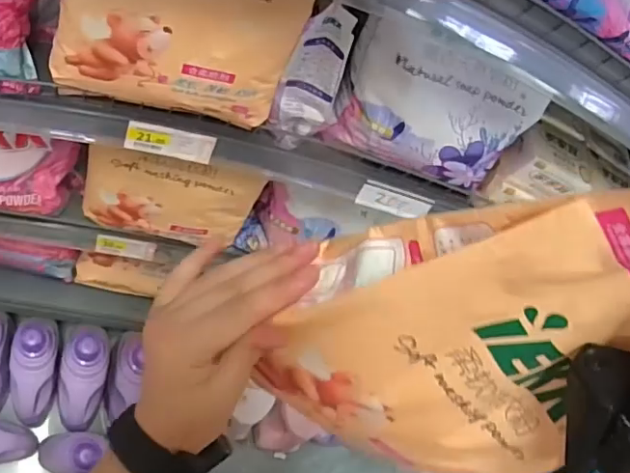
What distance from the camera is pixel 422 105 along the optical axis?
0.612 meters

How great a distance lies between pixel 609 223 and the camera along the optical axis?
0.633ft

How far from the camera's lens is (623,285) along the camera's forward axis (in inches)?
8.66

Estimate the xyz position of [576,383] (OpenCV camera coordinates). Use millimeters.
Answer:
(121, 58, 246)

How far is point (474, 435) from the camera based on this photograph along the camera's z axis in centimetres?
30.5

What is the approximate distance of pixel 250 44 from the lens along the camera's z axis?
0.518 meters

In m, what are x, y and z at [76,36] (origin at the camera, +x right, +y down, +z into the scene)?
(-0.205, -0.194, 0.496)

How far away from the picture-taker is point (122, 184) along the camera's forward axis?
2.571ft

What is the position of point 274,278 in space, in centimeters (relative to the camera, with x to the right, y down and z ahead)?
(-2.0, 2.1, 29.6)

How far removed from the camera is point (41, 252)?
42.35 inches

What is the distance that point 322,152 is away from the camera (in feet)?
2.235

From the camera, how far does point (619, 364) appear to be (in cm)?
23.9
